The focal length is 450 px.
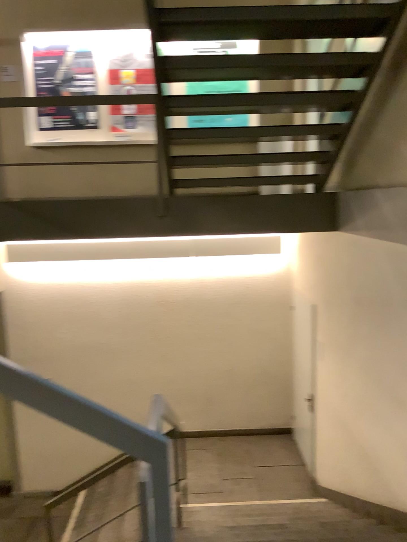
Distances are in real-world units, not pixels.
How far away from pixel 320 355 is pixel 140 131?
2.50 meters

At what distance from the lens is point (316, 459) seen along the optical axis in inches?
165

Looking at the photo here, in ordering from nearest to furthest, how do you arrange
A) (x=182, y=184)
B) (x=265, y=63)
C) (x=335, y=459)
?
(x=265, y=63), (x=335, y=459), (x=182, y=184)

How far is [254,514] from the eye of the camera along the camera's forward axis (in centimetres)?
356

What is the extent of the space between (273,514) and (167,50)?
136 inches

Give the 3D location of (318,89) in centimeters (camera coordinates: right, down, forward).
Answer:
(84, -129, 329)

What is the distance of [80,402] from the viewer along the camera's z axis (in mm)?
1246

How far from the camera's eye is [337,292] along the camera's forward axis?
369 cm

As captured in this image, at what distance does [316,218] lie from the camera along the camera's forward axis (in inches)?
161

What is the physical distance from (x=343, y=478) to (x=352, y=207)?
87.4 inches

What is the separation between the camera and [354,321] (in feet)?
12.5

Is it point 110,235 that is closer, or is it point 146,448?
point 146,448

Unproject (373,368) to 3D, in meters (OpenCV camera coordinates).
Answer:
(1.46, 0.88, 3.85)

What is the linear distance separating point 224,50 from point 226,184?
4.42ft

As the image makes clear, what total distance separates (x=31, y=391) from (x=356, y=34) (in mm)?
2571

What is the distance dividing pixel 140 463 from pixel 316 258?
313cm

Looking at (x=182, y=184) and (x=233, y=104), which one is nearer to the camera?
(x=233, y=104)

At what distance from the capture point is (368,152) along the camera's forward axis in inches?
148

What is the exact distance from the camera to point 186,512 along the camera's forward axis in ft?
12.3

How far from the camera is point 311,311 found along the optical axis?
14.5 ft

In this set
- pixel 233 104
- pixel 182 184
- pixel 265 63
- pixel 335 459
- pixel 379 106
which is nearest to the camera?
pixel 265 63

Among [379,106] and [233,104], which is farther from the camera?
[379,106]

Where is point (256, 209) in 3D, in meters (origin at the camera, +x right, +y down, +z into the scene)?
(0.49, -0.51, 4.14)
